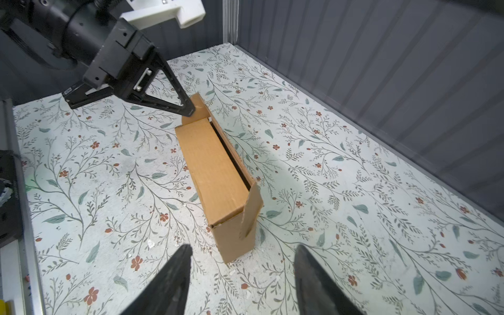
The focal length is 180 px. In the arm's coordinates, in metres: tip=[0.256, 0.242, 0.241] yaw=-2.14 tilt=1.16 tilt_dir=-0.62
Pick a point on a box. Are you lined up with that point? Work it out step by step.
Box: at (226, 187)
Going straight down, the gripper lands at: (224, 291)
Gap right in the picture: about -0.008 m
Gap up in the picture: about 0.073 m
Picture right, in the arm's axes = (cos(yaw), sin(yaw)) = (cos(-2.14), sin(-2.14)) = (-0.539, -0.842)
Picture up, in the arm's axes = (-sin(yaw), cos(yaw)) = (0.842, -0.539)
Move = gap right * picture right + gap up * picture up = -0.008 * (-0.539, -0.842) + 0.073 * (0.842, -0.539) = (0.066, -0.033) m
Goal = tip + move = (0.256, 0.242) + (0.066, -0.033) = (0.322, 0.209) m
Length of the move = sqrt(0.066^2 + (-0.033)^2) = 0.074 m
Lined up (within 0.02 m)? 0.074 >= 0.02, so no
